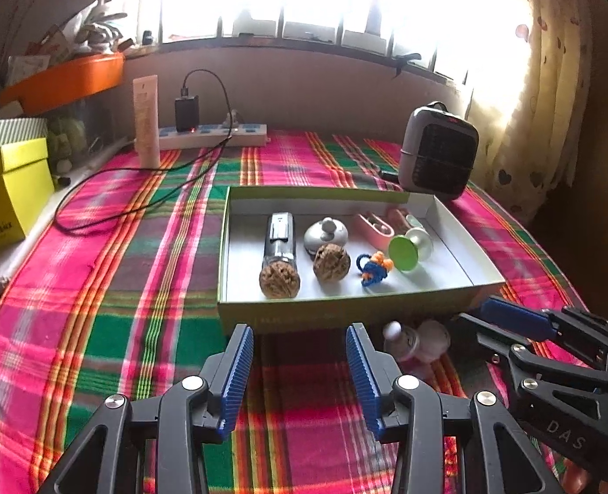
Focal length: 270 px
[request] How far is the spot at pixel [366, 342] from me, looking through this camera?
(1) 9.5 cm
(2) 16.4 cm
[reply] 1
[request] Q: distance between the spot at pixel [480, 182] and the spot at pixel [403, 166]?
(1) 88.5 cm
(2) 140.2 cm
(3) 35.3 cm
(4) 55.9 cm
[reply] 4
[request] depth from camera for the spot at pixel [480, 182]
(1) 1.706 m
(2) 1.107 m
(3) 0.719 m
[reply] 3
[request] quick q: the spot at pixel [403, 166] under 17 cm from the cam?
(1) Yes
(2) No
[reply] 2
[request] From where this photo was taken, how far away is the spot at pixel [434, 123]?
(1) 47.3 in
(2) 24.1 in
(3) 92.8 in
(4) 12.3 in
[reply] 4
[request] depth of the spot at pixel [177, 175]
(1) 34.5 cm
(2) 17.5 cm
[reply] 1
